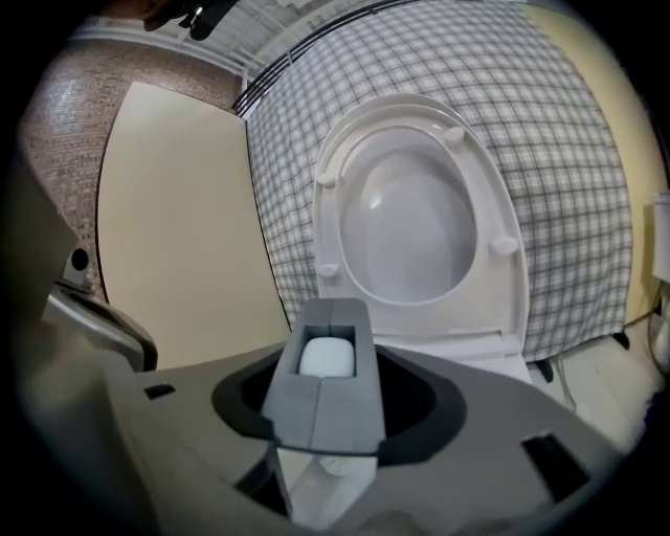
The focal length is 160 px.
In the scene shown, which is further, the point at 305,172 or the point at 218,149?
the point at 218,149

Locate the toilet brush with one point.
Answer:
[326, 362]

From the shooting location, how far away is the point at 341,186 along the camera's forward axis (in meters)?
0.298

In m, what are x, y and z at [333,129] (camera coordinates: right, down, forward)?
(-0.006, -0.336, 0.321)

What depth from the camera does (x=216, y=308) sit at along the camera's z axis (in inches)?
27.18

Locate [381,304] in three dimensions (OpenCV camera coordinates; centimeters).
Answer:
(7.9, 6.8, 26.5)

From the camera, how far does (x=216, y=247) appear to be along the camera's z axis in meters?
0.738

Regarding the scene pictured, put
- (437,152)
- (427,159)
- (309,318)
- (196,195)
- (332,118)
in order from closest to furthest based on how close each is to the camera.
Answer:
(309,318) < (437,152) < (427,159) < (332,118) < (196,195)

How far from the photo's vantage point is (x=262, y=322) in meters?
0.904

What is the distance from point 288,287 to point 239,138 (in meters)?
1.137

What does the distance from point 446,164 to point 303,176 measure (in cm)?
60.9

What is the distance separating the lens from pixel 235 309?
779mm

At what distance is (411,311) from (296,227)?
0.672 m

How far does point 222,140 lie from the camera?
75.4 centimetres

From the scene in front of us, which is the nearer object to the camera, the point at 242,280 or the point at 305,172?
the point at 305,172

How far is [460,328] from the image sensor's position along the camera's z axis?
21.2 cm

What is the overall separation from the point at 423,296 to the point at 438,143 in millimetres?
275

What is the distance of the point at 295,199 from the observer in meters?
0.729
